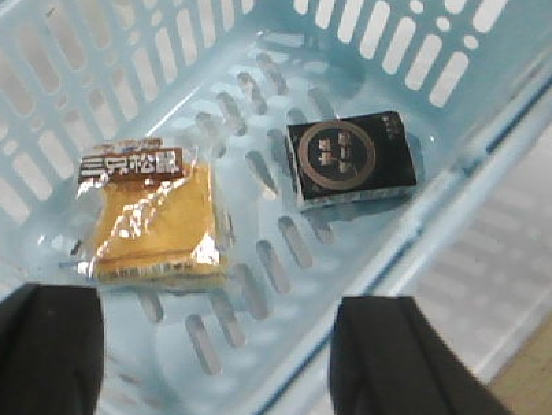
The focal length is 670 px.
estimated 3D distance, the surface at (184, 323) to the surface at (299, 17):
23 centimeters
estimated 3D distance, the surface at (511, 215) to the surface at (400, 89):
11 centimeters
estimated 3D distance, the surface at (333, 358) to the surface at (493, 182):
16 centimeters
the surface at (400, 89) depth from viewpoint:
45 centimeters
